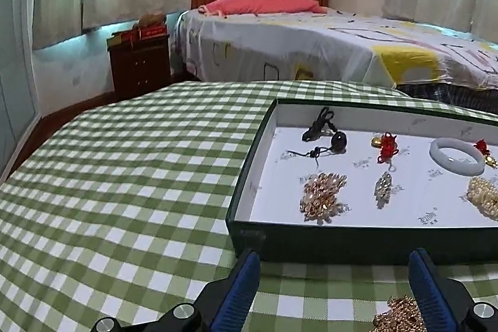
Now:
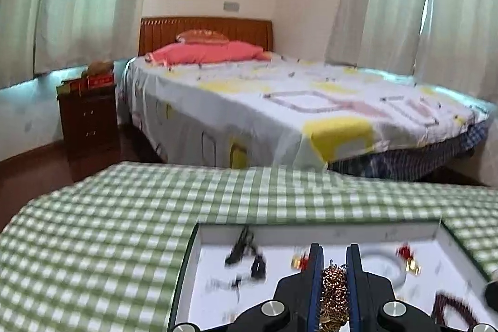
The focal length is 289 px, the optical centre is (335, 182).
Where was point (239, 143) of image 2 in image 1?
[305, 68]
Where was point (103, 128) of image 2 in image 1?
[155, 77]
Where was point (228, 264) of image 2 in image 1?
[305, 139]
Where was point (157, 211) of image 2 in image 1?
[227, 104]
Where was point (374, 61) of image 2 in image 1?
[431, 17]
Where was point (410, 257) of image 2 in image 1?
[486, 152]
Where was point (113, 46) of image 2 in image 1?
[164, 0]
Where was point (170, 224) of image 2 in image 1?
[242, 112]
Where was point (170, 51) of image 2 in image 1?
[225, 3]
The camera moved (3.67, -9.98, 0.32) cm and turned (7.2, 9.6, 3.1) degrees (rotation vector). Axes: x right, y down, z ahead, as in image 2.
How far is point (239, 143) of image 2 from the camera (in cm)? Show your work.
In image 1: (305, 68)
Lens distortion: too large to triangulate
Depth by eye ≈ 71.9 cm
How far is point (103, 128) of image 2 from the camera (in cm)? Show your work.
In image 1: (155, 77)
Lens distortion: too large to triangulate
Depth by eye ≈ 150.6 cm
